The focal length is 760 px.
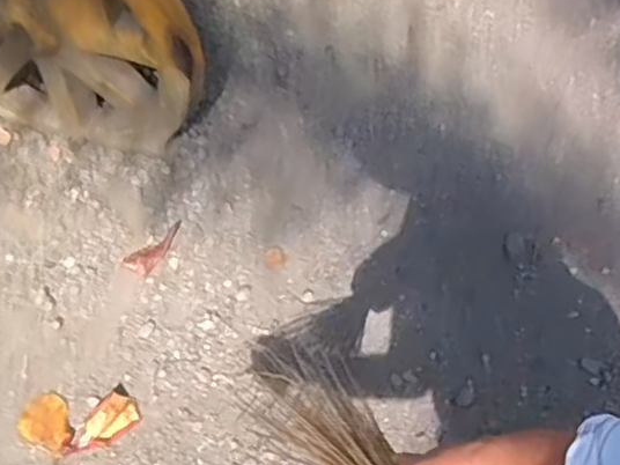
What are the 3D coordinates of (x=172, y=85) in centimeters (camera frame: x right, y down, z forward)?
(-25.5, -27.3, 141.5)

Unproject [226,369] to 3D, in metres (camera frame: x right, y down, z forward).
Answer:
(-0.156, 0.255, 1.400)

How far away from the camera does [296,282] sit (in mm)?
1499

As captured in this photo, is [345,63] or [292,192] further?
[345,63]

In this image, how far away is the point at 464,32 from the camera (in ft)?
6.04

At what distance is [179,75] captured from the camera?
1397mm

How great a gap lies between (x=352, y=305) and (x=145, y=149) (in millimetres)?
569

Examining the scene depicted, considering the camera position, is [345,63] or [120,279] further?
[345,63]

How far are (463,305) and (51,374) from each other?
0.79 metres

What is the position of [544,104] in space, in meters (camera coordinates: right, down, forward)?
(0.528, -0.288, 1.742)

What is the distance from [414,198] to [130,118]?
62.7cm

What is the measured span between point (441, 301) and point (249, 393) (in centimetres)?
40.9

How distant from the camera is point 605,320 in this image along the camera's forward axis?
1.43m

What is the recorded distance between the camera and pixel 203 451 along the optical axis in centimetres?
131.3

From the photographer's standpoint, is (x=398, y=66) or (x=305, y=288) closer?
(x=305, y=288)

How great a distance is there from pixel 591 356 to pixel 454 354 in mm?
245

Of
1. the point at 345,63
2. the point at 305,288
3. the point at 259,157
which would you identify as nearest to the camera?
the point at 305,288

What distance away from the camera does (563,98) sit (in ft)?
5.74

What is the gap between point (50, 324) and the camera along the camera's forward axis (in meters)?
1.45

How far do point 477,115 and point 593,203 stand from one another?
1.063 ft

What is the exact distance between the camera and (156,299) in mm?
1476

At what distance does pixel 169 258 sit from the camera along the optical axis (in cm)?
153.1

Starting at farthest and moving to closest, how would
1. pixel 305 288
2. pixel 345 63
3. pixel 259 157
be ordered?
pixel 345 63 > pixel 259 157 > pixel 305 288
